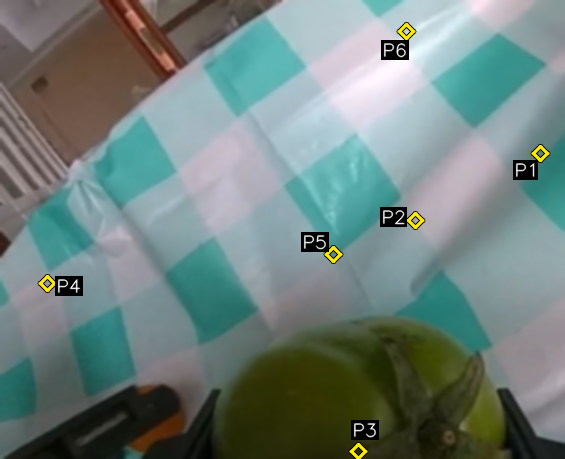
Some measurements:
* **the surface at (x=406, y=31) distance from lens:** 27 centimetres
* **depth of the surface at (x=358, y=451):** 8 centimetres
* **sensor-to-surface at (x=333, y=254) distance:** 28 centimetres
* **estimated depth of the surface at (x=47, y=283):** 35 centimetres
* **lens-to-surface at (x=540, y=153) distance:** 19 centimetres
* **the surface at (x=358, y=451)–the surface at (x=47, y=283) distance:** 35 centimetres
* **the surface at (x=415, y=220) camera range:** 24 centimetres
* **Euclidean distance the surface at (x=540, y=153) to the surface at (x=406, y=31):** 13 centimetres
